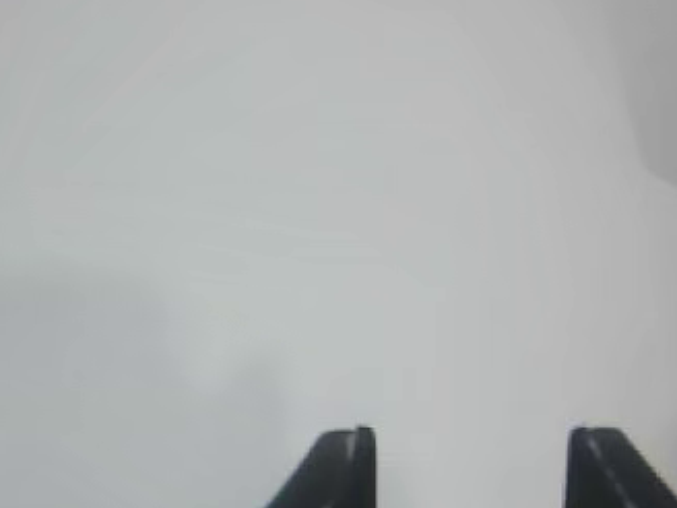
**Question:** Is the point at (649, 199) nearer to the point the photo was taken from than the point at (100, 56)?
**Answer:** yes

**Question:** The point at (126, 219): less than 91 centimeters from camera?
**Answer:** yes

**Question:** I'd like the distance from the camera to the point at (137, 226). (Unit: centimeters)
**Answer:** 42.9

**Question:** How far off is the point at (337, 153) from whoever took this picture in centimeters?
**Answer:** 44.0

